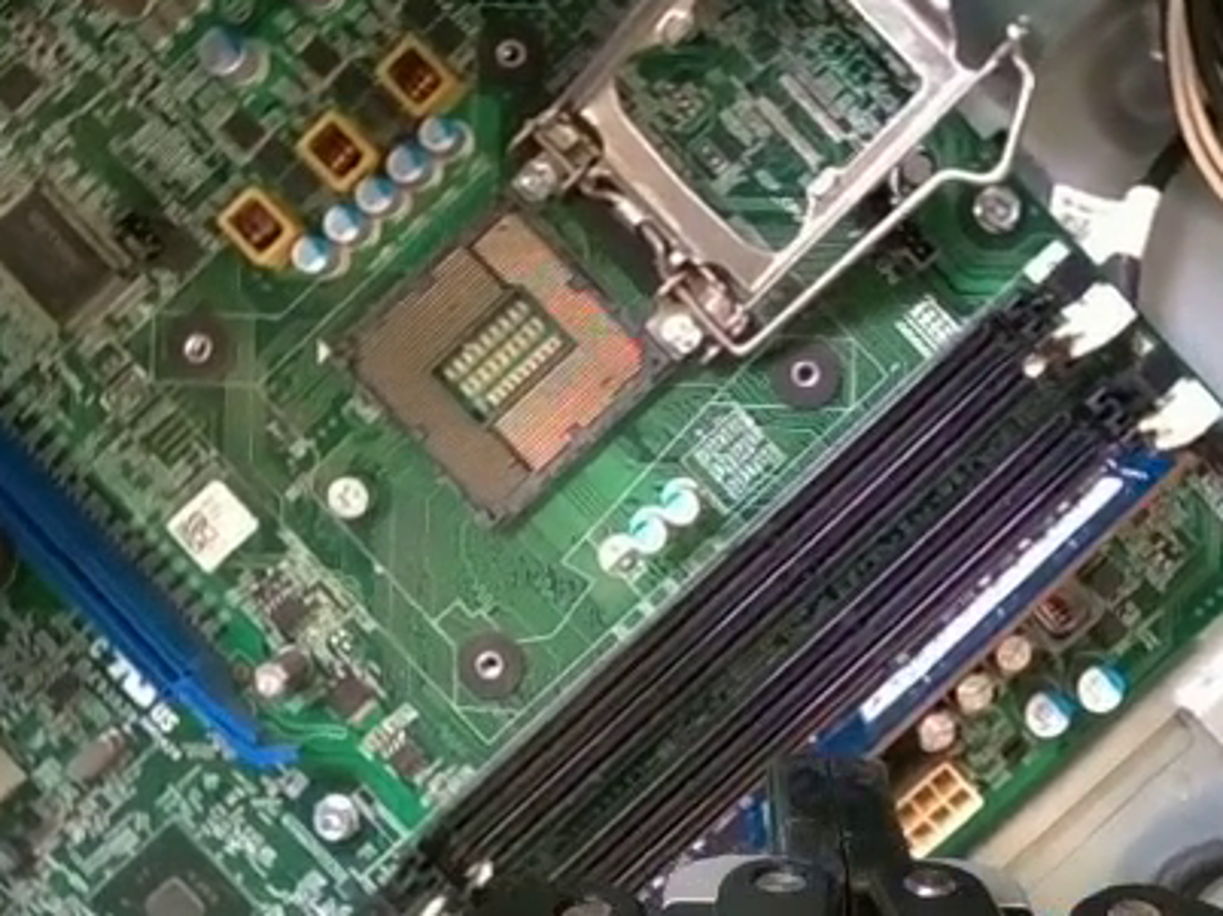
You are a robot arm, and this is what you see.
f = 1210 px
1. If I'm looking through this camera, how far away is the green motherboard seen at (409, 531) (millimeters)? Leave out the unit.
211
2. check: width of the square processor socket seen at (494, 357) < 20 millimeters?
no
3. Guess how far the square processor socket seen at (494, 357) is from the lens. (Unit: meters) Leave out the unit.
0.208
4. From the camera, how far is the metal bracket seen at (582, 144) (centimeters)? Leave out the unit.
20.4
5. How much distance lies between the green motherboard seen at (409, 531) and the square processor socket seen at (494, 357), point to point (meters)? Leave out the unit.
0.034
